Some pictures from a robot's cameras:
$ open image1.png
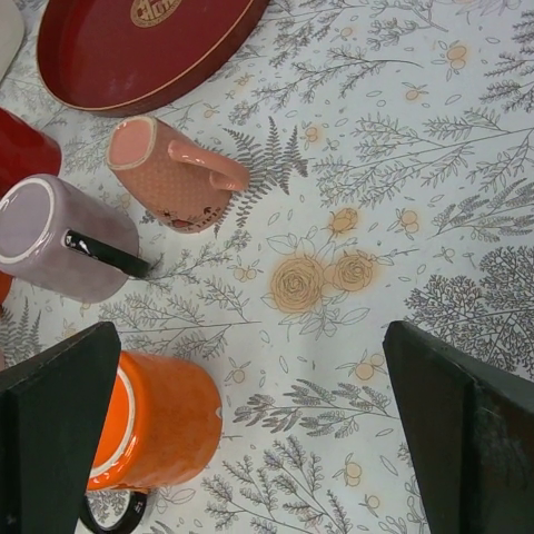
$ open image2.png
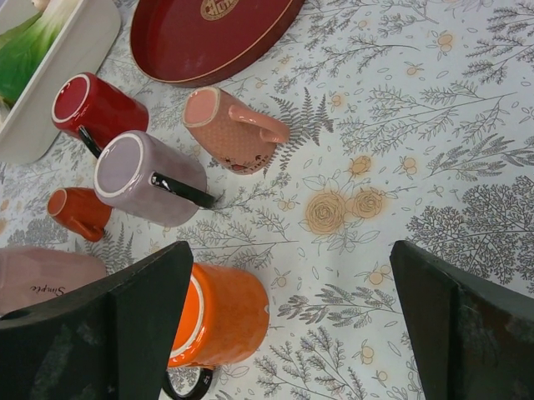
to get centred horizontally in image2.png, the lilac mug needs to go right.
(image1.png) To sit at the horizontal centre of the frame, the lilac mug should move right.
